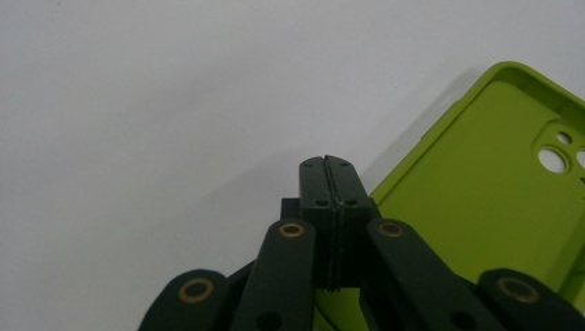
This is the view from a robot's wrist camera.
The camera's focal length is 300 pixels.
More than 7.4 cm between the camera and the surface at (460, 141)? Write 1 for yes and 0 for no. 1
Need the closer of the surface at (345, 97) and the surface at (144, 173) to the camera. surface at (144, 173)
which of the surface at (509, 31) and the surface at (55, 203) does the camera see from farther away surface at (509, 31)
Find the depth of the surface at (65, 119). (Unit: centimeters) 13.1
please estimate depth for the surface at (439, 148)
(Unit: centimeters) 13.0
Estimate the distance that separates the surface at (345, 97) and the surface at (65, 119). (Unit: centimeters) 12.7
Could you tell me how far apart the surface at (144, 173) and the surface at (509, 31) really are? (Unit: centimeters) 21.1
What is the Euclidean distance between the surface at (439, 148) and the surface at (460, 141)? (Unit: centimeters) 1.3
